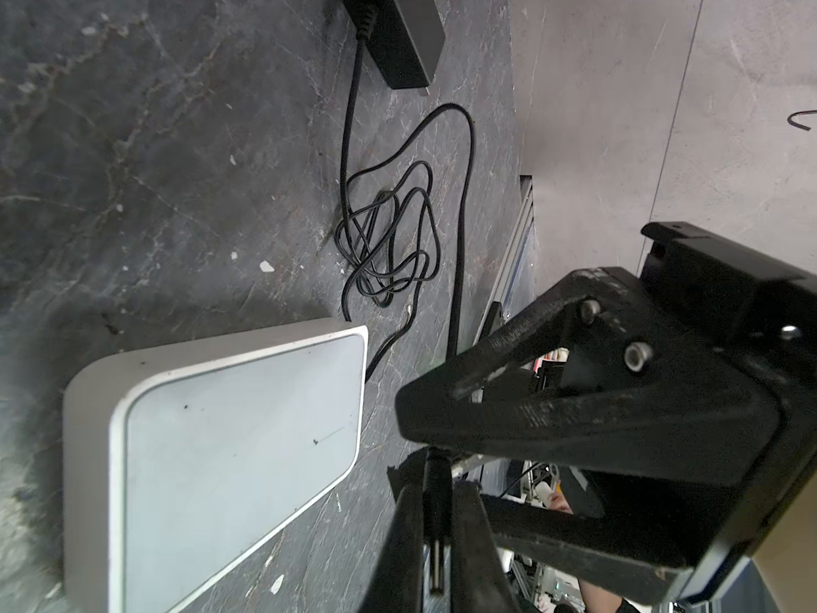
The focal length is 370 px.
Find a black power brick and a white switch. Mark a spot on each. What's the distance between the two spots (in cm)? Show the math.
Black power brick: at (397, 29), depth ≈ 16.8 cm
White switch: at (231, 458), depth ≈ 11.7 cm
Difference in the image plane ≈ 16.8 cm
Depth difference = 16.8 - 11.7 = 5.1 cm
Distance = sqrt(difference in the image plane^2 + depth difference^2) = sqrt(16.8^2 + 5.1^2) = 17.6 cm
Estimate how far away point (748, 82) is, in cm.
39.4
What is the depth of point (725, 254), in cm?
10.3
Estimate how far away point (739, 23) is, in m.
0.365
